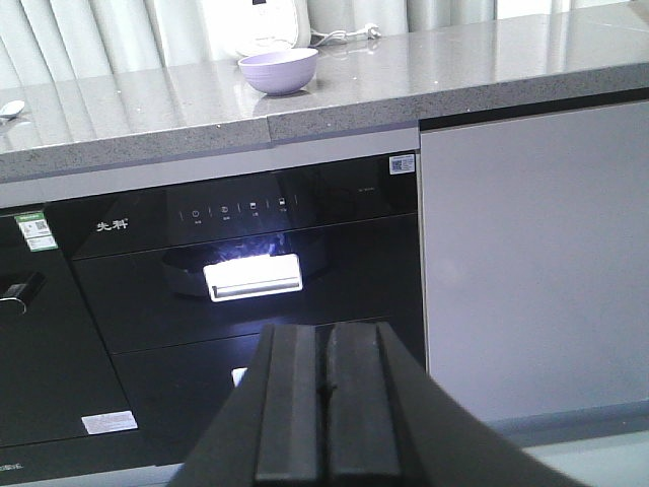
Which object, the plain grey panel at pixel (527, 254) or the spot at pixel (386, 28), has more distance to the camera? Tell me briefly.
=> It would be the spot at pixel (386, 28).
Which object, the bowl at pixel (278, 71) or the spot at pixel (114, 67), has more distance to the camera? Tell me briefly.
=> It would be the spot at pixel (114, 67).
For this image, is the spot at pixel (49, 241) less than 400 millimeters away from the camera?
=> No
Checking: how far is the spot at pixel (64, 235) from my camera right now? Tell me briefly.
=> The depth is 827 millimeters.
